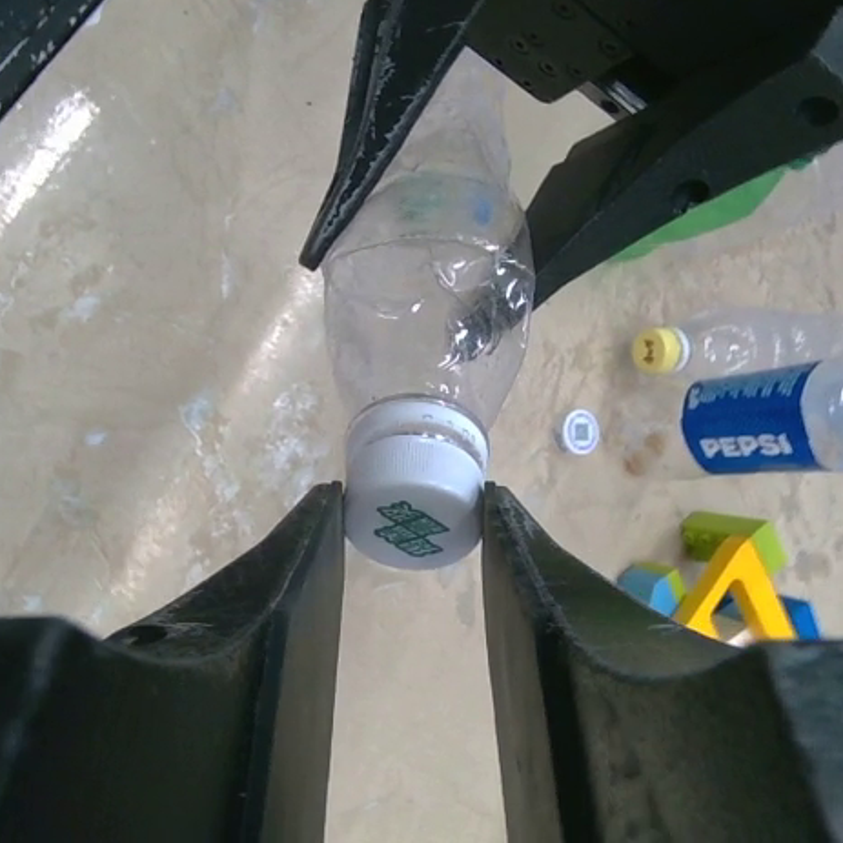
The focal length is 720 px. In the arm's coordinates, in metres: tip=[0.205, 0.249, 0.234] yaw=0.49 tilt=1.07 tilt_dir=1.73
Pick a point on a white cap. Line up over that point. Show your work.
White cap: pixel (416, 452)
Where the gripper would land: (413, 503)
Offset right in the image ~ -0.004 m
Offset up in the image ~ 0.010 m
Image right, in the arm's axes = (cos(yaw), sin(yaw)) = (cos(0.49), sin(0.49)) = (0.882, 0.471)
Image up, in the arm's axes = (-sin(yaw), cos(yaw)) = (-0.471, 0.882)
Move = offset right * image right + offset up * image up = -0.004 * (0.882, 0.471) + 0.010 * (-0.471, 0.882) = (-0.008, 0.007) m
Target = tip + move = (0.205, 0.249) + (-0.008, 0.007) = (0.197, 0.256) m
Length of the move = sqrt((-0.008)**2 + 0.007**2) = 0.011 m
Lined up to begin with (within 0.02 m)? 0.011 < 0.02, so yes
